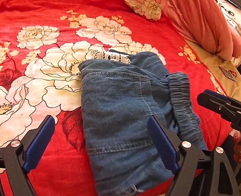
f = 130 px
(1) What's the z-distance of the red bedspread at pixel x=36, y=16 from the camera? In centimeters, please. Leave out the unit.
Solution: 28.4
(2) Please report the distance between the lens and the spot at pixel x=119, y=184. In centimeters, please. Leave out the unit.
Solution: 10.8
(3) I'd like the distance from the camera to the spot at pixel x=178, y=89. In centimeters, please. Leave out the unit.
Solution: 17.8
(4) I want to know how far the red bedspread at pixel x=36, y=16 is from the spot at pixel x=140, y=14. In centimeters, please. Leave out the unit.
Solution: 39.6
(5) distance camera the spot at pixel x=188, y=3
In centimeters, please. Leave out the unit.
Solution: 43.8
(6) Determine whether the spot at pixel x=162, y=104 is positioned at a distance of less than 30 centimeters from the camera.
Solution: yes
